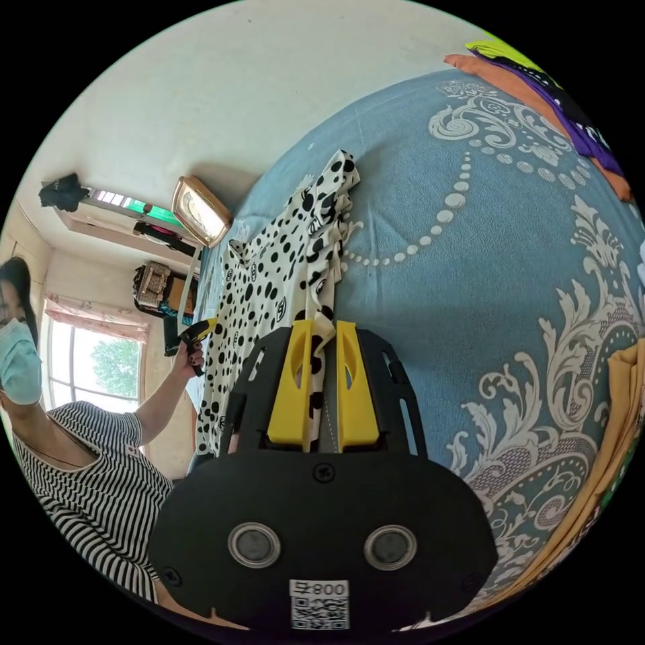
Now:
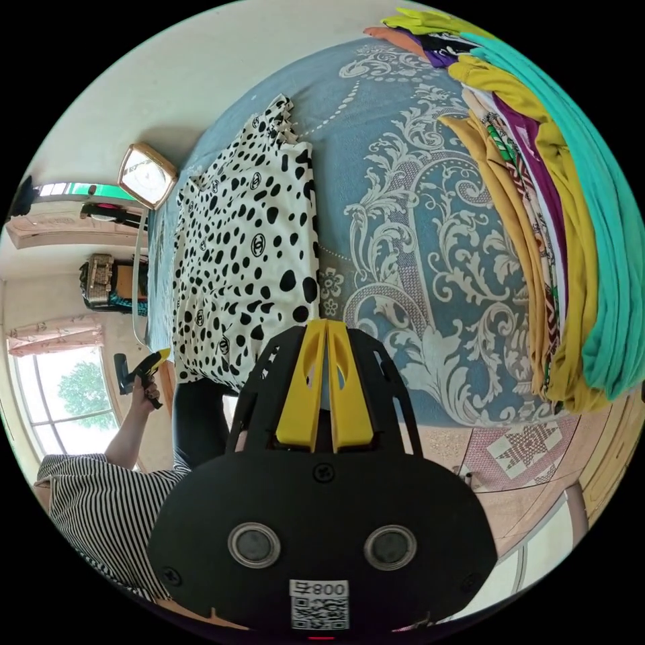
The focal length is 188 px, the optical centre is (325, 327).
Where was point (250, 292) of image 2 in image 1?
hidden
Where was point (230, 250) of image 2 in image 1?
hidden
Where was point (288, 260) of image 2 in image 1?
hidden
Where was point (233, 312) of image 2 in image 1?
hidden
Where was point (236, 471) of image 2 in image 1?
on the gripper
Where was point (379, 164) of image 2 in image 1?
[479, 434]
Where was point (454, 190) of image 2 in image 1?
out of view
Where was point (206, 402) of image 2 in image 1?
hidden
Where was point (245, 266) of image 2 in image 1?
hidden
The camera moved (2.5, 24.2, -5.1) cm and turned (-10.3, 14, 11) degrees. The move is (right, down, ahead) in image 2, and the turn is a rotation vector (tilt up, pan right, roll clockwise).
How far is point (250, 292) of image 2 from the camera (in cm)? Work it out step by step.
Same point in image 1: hidden, so can't triangulate
Estimated depth ≈ 30.1 cm
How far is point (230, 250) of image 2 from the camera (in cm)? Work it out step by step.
Same point in image 1: hidden, so can't triangulate
Estimated depth ≈ 33.3 cm
